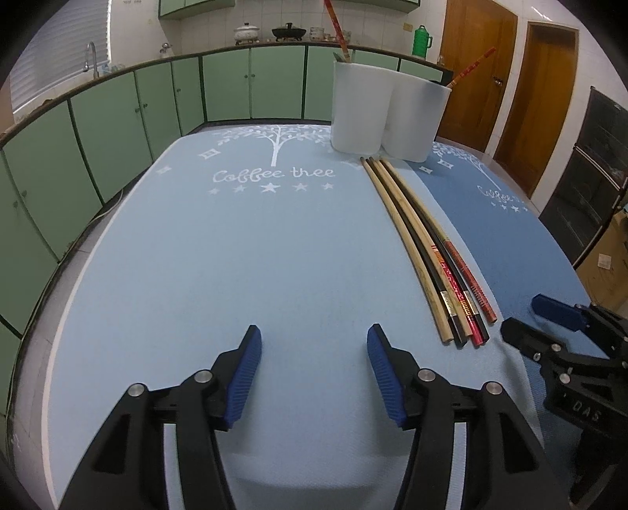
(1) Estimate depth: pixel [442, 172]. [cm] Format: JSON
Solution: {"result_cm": 28.7}
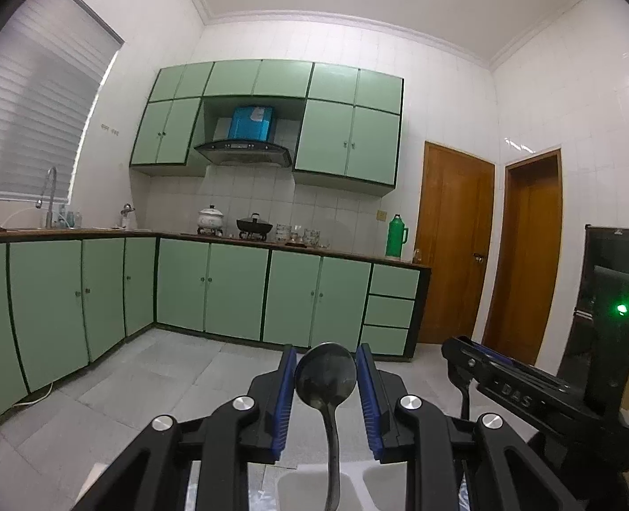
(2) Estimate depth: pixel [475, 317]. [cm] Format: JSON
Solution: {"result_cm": 254.0}
